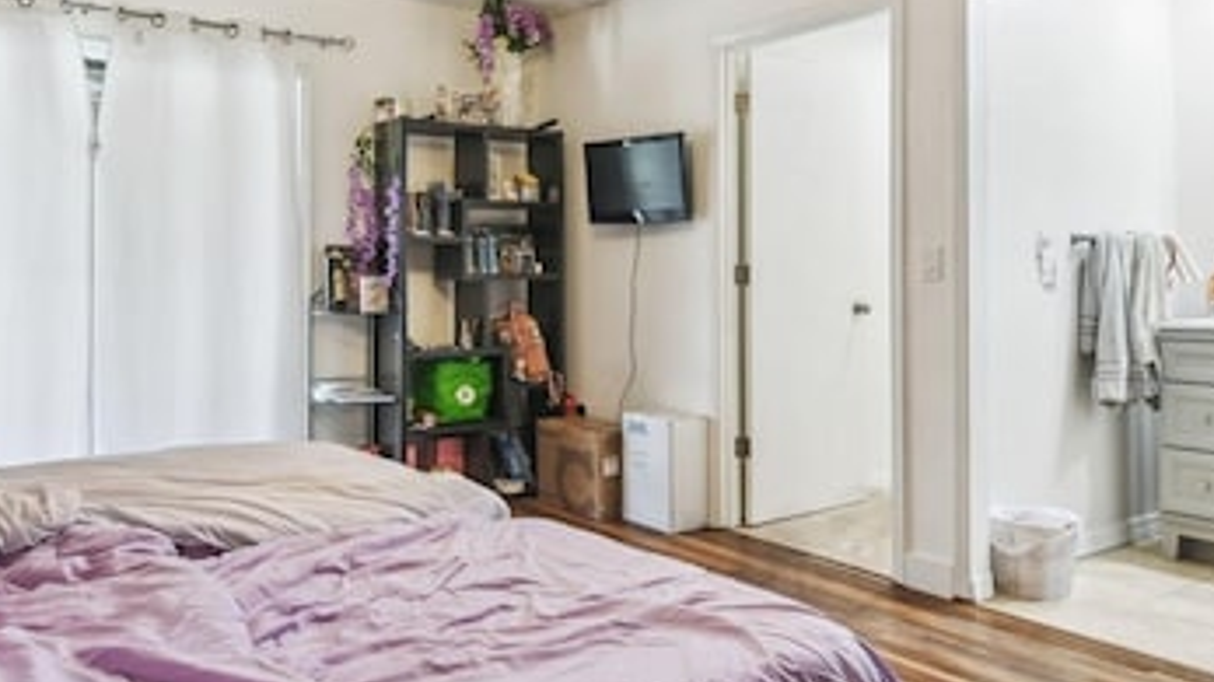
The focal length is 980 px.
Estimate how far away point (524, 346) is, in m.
4.816
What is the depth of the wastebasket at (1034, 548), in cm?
338.7
